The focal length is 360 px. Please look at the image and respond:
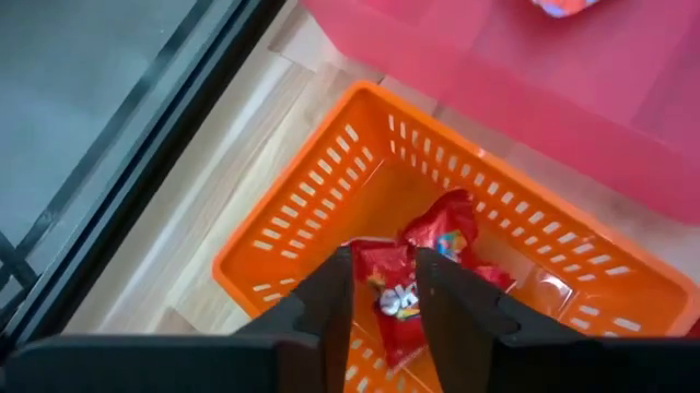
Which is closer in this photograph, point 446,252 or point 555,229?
point 555,229

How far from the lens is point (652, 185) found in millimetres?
152

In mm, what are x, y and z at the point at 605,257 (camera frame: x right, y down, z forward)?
(95, 22, 132)

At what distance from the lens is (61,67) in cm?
152.6

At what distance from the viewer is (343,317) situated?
77 mm

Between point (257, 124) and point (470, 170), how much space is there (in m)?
0.146

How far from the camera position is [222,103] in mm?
245

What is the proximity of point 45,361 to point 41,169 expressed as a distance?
6.138ft

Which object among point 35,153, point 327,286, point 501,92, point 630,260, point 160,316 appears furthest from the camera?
point 35,153

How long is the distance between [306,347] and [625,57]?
0.764ft

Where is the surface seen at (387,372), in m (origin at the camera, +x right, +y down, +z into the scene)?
(0.017, 0.085, 0.173)

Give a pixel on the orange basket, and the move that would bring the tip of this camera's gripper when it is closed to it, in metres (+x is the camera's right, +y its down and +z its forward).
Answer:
[283, 236], offset (-0.045, 0.000, 0.071)

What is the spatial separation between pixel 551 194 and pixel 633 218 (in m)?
0.079

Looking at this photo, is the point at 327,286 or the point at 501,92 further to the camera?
the point at 501,92

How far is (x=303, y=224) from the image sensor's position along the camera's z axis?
0.619ft

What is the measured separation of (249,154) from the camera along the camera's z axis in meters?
0.231

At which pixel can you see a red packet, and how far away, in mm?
(396, 306), 177 mm

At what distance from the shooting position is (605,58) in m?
0.194

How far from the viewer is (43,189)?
4.599ft
